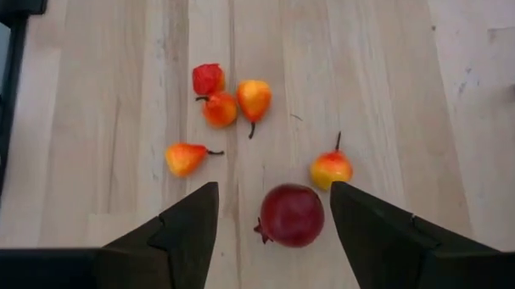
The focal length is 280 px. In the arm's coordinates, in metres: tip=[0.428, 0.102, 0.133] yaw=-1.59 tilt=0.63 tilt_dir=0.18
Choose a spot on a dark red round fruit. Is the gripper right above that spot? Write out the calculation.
Dark red round fruit: pixel (292, 219)
Where the gripper would land: (280, 203)
Error right in the image ≈ 0.008 m
Error up in the image ≈ -0.011 m
Image right, in the arm's axes = (cos(yaw), sin(yaw)) = (cos(-1.59), sin(-1.59)) = (-0.019, -1.000)
Image up, in the arm's axes = (-sin(yaw), cos(yaw)) = (1.000, -0.019)
Move = error right · image right + error up · image up = 0.008 · (-0.019, -1.000) + (-0.011) · (1.000, -0.019) = (-0.011, -0.008) m
Target = tip + move = (0.428, 0.102) + (-0.011, -0.008) = (0.417, 0.094) m
Length of the move = √((-0.011)² + (-0.008)²) = 0.014 m
Lined up (within 0.02 m)? 0.014 < 0.02, so yes
